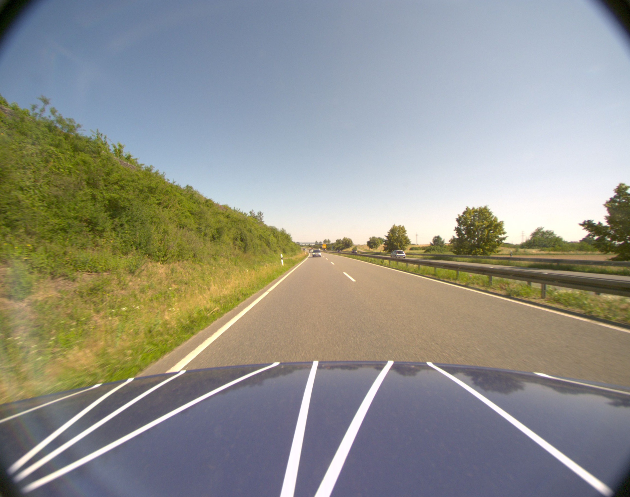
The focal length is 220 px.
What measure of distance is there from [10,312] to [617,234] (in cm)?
2867

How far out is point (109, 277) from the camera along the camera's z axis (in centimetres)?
681

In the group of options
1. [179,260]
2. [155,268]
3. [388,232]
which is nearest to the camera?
[155,268]

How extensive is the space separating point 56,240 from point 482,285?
1447 centimetres

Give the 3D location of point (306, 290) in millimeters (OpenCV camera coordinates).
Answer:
(-382, 1604, 9019)

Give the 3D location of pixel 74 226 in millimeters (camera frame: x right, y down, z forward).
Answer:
(-7525, -761, 6903)

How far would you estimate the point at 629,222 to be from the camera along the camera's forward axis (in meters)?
14.6

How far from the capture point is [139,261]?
25.5ft

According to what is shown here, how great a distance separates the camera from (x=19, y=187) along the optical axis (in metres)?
5.90

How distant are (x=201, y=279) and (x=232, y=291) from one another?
326 centimetres

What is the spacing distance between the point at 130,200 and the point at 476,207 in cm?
3624

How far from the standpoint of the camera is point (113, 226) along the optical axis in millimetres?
8650

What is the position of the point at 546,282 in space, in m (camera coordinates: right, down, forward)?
(6.31, 0.87, 6.06)

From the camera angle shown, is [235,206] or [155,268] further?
[235,206]

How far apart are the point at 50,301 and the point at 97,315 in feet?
2.86

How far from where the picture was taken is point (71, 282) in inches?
232

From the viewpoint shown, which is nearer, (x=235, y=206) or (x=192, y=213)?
(x=192, y=213)

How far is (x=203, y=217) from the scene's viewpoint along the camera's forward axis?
612 inches

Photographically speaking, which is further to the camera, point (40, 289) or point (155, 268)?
point (155, 268)

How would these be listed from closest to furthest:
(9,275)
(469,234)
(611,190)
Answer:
(9,275) → (611,190) → (469,234)

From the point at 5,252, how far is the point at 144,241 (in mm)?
4160

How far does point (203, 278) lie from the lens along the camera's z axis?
10933 millimetres

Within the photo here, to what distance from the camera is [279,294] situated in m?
8.35
